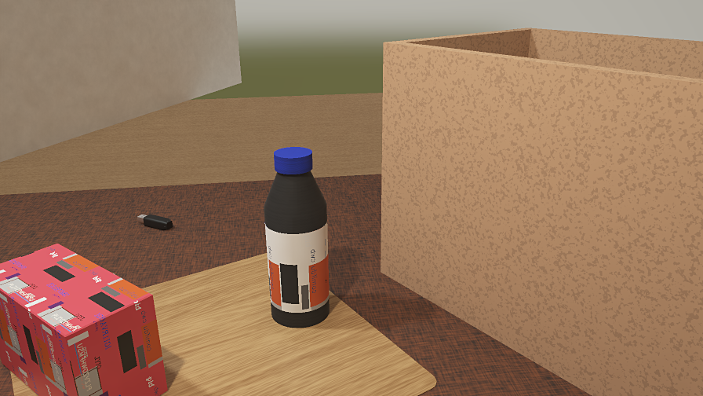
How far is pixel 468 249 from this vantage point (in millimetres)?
458

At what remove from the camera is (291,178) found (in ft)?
1.435

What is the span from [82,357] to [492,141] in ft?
1.005

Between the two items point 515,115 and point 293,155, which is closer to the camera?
point 515,115

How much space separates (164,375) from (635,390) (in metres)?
0.316

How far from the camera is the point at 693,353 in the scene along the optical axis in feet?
1.090

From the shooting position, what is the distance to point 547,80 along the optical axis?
0.367 meters

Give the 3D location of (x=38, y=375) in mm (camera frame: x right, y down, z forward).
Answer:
(-212, 120, 385)

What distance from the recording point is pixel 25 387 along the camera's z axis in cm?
40.8

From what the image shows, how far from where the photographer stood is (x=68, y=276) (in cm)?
39.7

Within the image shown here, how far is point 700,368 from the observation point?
331 millimetres

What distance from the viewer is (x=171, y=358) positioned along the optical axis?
43.7 centimetres

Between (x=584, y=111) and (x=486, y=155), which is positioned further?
(x=486, y=155)

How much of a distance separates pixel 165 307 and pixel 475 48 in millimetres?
370

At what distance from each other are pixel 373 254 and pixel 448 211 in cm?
15.1

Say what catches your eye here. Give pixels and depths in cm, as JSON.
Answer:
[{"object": "plug", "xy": [155, 221], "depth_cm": 65.6}, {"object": "bottle", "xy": [296, 242], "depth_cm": 44.4}, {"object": "box", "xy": [78, 328], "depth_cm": 33.8}]

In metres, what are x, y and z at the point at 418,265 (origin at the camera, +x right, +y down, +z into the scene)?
(0.061, 0.061, 0.513)

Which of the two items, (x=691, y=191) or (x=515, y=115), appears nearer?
(x=691, y=191)
